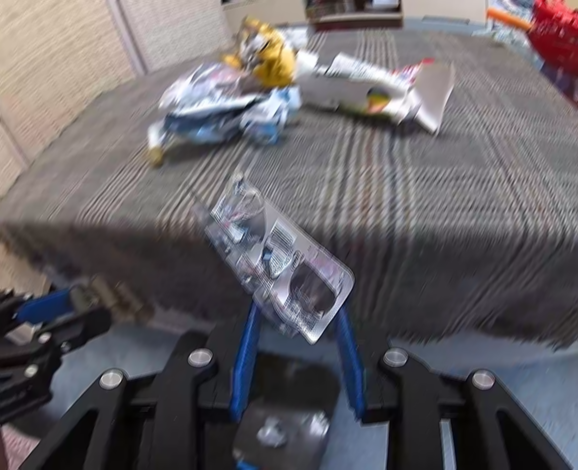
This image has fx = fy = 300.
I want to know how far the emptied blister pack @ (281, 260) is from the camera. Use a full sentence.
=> The camera is separated from the emptied blister pack @ (281, 260) by 11.7 centimeters.
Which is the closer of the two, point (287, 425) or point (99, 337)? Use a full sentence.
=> Comparing how far point (287, 425) and point (99, 337) are from the camera, the nearer is point (287, 425).
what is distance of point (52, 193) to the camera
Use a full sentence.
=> The estimated depth of point (52, 193) from the camera is 31.4 centimeters.
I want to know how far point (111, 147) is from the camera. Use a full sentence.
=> The estimated depth of point (111, 147) from the camera is 34.6 centimeters.
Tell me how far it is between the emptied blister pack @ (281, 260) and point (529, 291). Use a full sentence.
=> The Euclidean distance from the emptied blister pack @ (281, 260) to point (529, 291) measures 20.1 centimeters.
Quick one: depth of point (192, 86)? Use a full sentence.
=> From where the picture was taken, point (192, 86) is about 30.9 centimeters away.
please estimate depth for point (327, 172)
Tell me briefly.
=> The picture puts point (327, 172) at a depth of 20.3 centimeters.
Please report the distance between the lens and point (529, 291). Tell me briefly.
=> The distance from the camera to point (529, 291) is 17.3 centimeters.
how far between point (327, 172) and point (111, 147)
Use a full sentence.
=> The real-world distance between point (327, 172) and point (111, 147) is approximately 31.8 centimeters.
